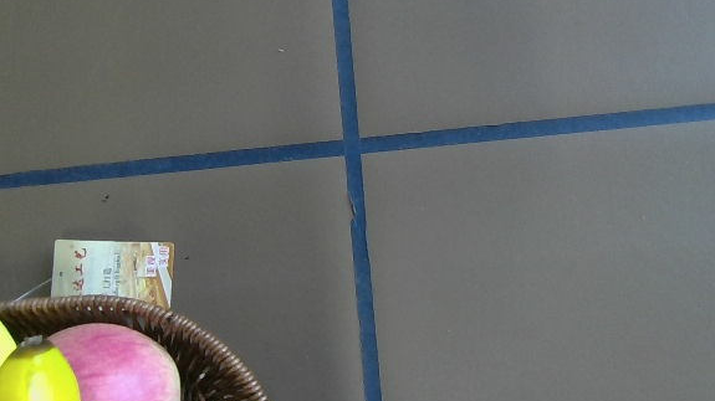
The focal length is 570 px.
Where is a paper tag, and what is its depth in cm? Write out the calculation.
Position in the image: (119, 268)
Opposite edges: (54, 267), (172, 275)
Size in pixels = sqrt((172 - 54)^2 + (275 - 267)^2) = 118 px
Real size: about 7.2 cm
Depth = focal length * real size / size in pixels = 570 * 7.2 / 118 = 34.8 cm
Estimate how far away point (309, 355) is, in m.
0.355
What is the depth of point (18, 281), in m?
0.366
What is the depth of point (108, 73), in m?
0.369
